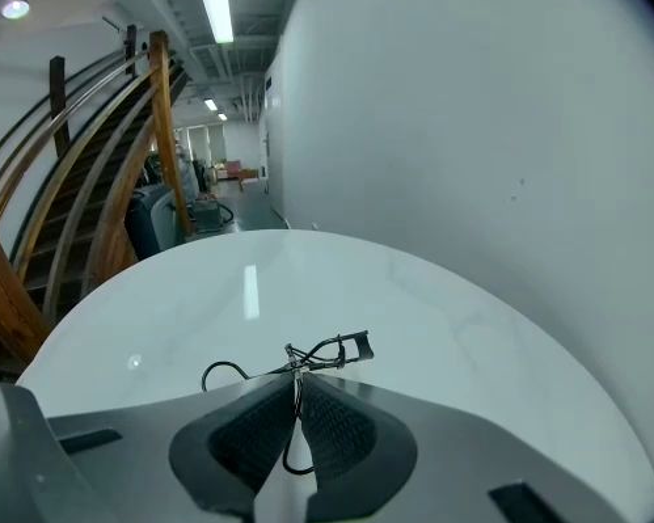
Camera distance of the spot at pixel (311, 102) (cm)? 104.6
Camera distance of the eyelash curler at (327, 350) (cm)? 15.5
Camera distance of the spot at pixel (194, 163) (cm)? 264.8
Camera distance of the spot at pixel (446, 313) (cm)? 20.8
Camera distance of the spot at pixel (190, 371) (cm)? 12.2
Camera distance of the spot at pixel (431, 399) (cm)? 12.5
